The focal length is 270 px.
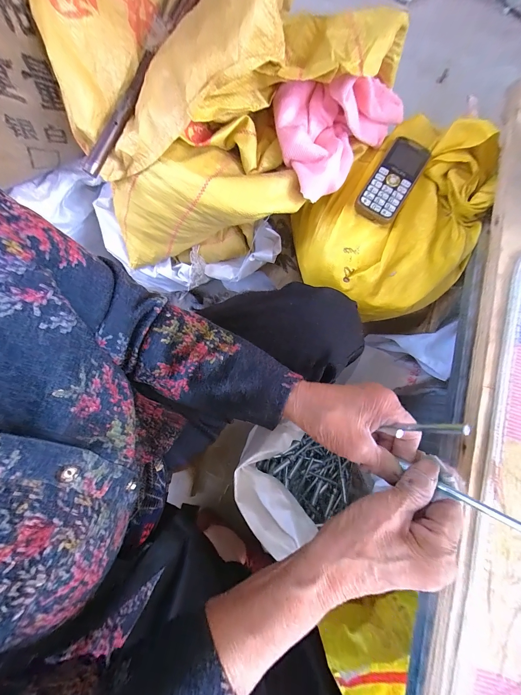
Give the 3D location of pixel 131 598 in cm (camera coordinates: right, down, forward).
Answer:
(-14.5, 28.1, 30.1)

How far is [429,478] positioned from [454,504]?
0.02 metres

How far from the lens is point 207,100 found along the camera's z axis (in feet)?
0.96

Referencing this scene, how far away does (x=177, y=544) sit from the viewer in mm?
341

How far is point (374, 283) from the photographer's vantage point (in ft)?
1.32

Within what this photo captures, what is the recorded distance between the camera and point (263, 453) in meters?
0.40

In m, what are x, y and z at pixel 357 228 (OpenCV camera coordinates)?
(0.143, -0.177, 0.398)

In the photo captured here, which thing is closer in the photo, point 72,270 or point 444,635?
point 72,270

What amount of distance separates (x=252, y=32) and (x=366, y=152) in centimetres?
23.6

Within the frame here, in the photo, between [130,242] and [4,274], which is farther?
[130,242]

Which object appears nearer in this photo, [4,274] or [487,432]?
[4,274]

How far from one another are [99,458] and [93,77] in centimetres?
42.5

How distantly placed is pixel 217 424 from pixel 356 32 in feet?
1.67

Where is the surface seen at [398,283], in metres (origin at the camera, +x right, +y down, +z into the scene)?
(0.208, -0.096, 0.404)

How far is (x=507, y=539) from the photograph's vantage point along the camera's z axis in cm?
25.4

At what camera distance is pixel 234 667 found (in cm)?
18.3

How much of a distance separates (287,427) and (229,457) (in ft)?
1.01

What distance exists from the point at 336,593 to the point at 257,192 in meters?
0.42

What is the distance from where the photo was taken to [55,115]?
1.223ft

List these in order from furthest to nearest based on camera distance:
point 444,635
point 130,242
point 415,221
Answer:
point 130,242
point 415,221
point 444,635

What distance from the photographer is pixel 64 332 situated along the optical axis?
19.0 centimetres

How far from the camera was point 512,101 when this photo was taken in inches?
16.31

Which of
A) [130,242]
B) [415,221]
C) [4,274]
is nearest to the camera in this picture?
[4,274]
